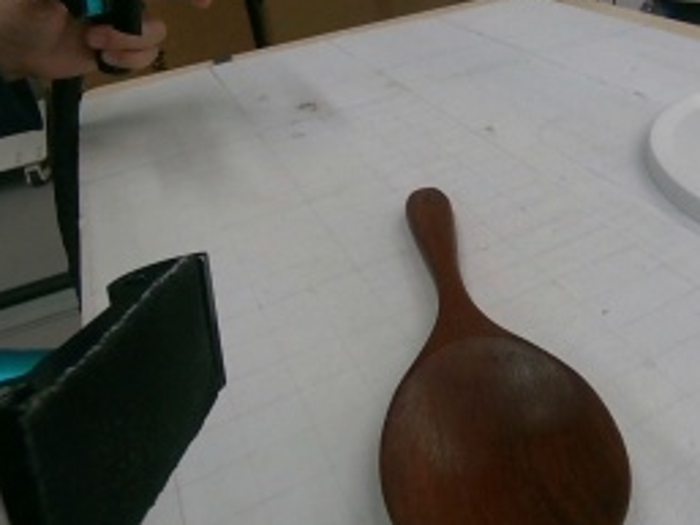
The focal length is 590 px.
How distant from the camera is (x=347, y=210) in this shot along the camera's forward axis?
0.336 meters

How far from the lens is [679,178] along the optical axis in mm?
283

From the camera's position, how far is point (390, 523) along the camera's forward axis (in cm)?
18.1

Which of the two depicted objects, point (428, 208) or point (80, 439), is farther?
point (428, 208)

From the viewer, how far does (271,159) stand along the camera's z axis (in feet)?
1.343

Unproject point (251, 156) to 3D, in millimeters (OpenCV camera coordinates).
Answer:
(-65, -73, 417)

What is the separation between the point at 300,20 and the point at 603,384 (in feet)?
6.103

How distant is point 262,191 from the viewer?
1.220ft

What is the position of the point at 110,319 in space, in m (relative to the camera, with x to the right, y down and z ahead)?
(-0.027, 0.006, 0.072)

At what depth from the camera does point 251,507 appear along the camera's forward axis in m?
0.196

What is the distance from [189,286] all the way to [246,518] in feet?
0.435

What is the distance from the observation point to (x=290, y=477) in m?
0.202

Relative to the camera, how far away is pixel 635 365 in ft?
0.682

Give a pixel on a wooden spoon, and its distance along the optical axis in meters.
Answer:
(502, 461), 0.174 meters

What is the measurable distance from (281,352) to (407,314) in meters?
0.055

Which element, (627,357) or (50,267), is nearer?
(627,357)

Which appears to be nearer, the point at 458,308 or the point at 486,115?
the point at 458,308

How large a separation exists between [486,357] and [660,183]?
0.168 metres
